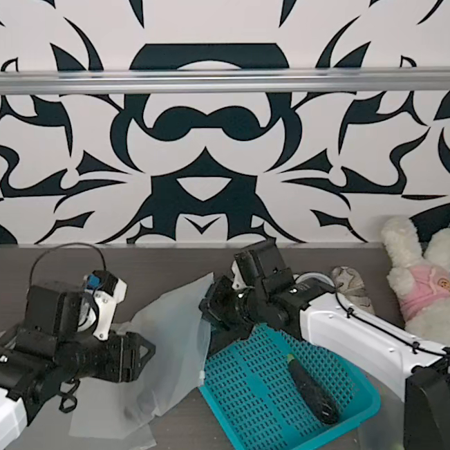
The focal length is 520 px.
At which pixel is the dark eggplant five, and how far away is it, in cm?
(321, 402), 93.1 cm
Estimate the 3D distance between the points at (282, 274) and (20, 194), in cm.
65.3
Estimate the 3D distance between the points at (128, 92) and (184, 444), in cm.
65.3
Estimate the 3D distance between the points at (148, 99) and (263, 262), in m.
0.447
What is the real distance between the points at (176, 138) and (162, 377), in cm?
48.6
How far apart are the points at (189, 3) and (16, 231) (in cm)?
63.0
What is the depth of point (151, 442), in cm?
92.0
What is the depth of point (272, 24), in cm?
88.1
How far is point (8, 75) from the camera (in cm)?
93.9
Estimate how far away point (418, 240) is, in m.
1.103
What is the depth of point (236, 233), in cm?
124.3
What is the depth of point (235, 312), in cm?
81.4
